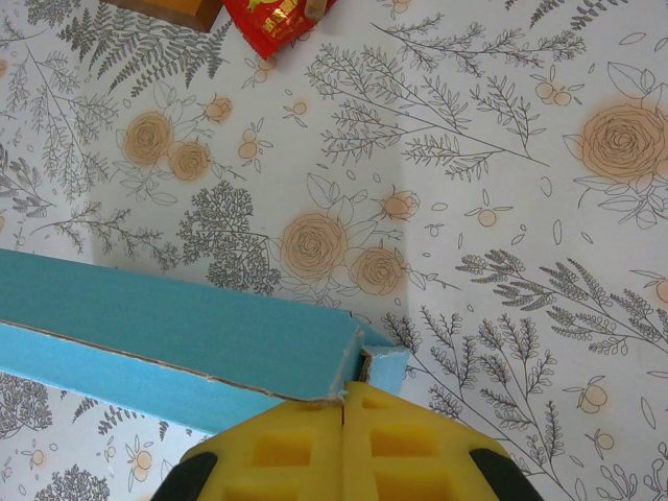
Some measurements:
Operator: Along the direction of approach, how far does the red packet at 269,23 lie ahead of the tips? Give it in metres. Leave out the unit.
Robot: 0.217
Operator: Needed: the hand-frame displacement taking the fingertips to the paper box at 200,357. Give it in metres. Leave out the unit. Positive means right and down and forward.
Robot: (-0.031, -0.014, 0.000)
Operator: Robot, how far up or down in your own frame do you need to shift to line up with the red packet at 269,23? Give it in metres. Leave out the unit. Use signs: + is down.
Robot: -0.093
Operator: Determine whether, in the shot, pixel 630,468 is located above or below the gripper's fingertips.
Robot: below
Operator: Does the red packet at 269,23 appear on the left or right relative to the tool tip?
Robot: left
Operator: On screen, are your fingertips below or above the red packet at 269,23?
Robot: below
